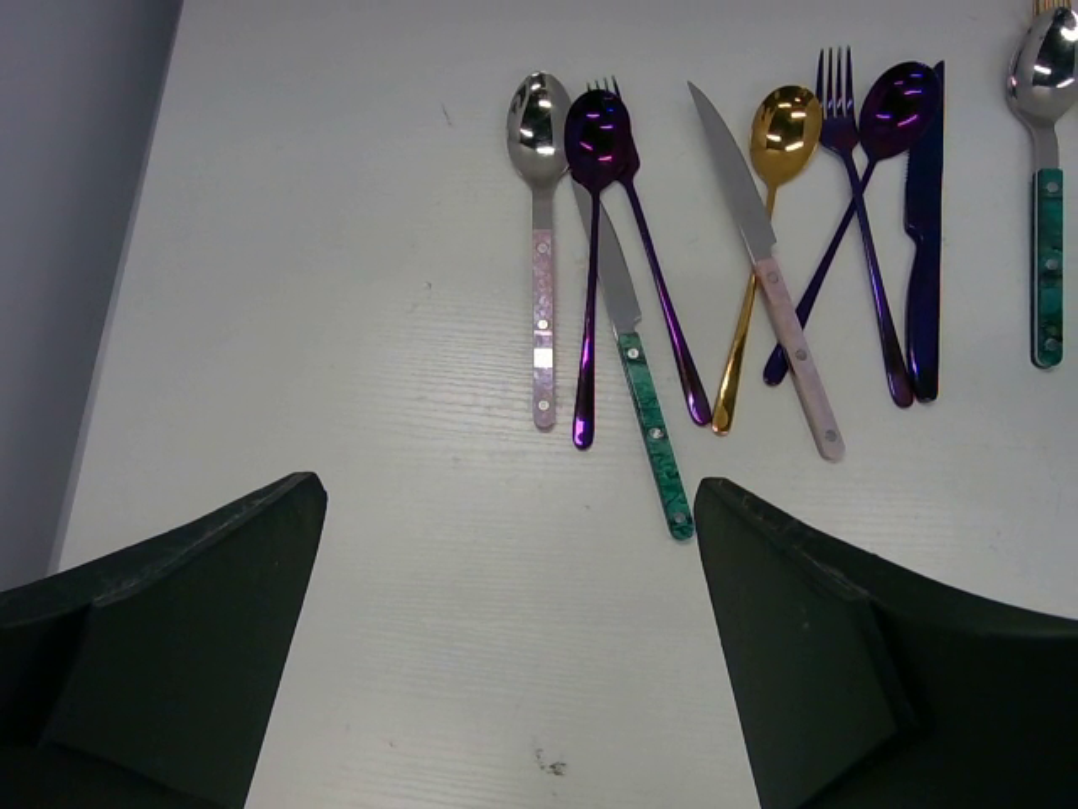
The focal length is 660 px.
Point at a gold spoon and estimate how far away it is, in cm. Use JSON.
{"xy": [787, 122], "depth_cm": 36.5}
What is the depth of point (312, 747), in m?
0.335
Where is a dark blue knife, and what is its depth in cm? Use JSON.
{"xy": [927, 155], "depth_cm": 37.8}
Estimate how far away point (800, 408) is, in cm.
35.6
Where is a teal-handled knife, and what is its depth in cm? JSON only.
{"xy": [624, 307], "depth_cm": 37.2}
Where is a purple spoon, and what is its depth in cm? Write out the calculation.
Location: (593, 122)
Edges: (583, 449), (596, 90)
Size in the image = √((596 − 583)² + (449 − 90)²) = 359 px
Physical size ≈ 20.5 cm
Distance = focal length × physical size / size in the image = 660 × 20.5 / 359 = 37.7 cm
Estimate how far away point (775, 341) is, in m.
0.364
